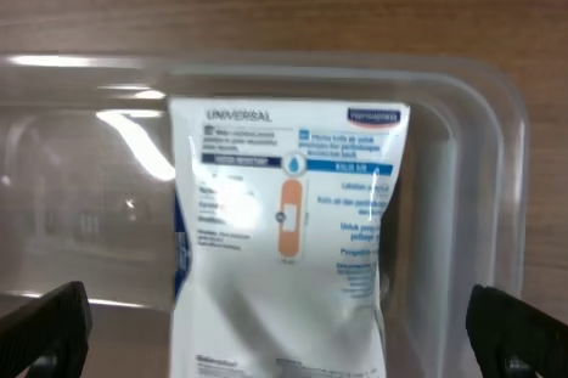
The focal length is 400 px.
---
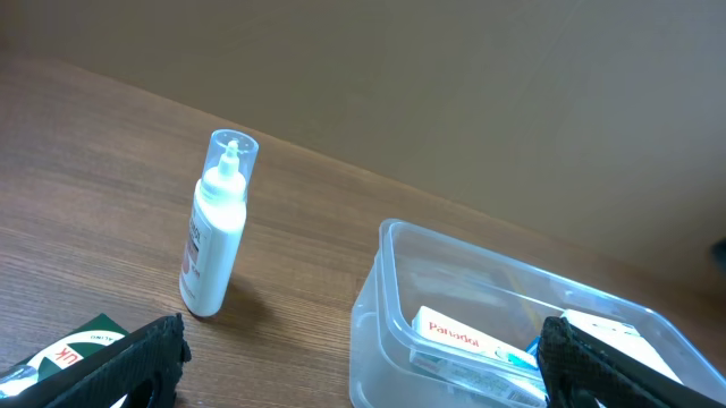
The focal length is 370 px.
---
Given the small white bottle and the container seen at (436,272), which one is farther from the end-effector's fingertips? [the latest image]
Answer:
The container.
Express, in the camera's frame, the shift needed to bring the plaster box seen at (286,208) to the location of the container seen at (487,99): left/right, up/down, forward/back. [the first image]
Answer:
99 millimetres to the right, 45 millimetres up, 71 millimetres forward.
